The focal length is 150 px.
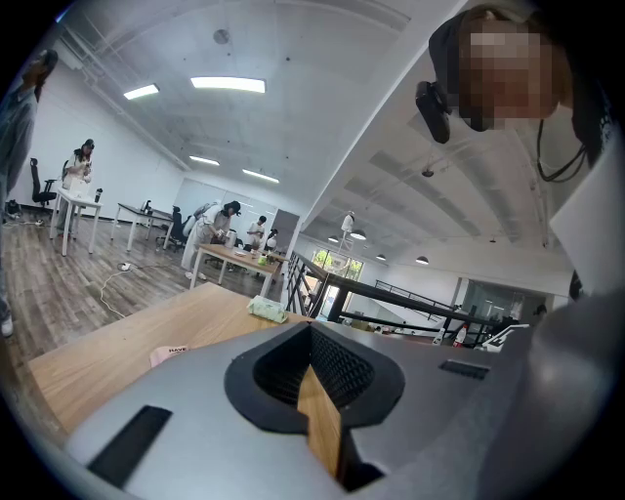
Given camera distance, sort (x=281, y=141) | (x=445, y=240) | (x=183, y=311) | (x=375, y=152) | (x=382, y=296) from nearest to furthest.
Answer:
1. (x=183, y=311)
2. (x=382, y=296)
3. (x=375, y=152)
4. (x=281, y=141)
5. (x=445, y=240)

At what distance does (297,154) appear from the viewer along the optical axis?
3870mm

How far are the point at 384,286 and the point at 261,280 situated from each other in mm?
5039

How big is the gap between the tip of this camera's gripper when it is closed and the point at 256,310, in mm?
570

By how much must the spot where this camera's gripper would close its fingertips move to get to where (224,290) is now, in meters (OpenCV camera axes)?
(-0.460, 0.158, 0.595)

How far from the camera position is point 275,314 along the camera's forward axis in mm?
601

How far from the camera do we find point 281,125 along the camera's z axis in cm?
285.9

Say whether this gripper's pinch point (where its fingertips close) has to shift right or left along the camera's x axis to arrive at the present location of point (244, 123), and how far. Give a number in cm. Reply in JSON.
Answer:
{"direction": "left", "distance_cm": 168.2}

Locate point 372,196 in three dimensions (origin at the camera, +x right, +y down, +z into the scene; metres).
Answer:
(1.902, -1.636, 4.126)

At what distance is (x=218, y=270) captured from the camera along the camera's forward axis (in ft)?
10.506

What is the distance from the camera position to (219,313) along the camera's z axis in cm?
49.4

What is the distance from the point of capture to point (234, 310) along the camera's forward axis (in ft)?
1.867

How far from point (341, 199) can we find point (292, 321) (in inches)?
196.55

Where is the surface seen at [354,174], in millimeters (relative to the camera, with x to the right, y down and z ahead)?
(530, -917, 1614)

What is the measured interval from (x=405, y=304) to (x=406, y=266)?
5.995 meters

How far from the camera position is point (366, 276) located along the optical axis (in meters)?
5.976

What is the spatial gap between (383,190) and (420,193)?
3.318ft

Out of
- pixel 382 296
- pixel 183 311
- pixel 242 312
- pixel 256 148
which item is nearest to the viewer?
pixel 183 311

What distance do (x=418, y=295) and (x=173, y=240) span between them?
827.4 centimetres

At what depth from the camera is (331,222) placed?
19.071 ft

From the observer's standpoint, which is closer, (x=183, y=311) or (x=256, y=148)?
(x=183, y=311)

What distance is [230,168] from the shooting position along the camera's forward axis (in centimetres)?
483.2

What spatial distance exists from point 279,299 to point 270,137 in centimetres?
410.1

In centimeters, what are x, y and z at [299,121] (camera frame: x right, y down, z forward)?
(-22.7, -285.5, 264.4)

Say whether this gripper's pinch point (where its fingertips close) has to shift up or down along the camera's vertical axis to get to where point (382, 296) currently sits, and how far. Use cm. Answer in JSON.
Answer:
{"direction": "down", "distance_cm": 25.5}

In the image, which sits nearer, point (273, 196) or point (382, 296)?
point (382, 296)

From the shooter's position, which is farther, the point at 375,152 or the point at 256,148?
the point at 256,148
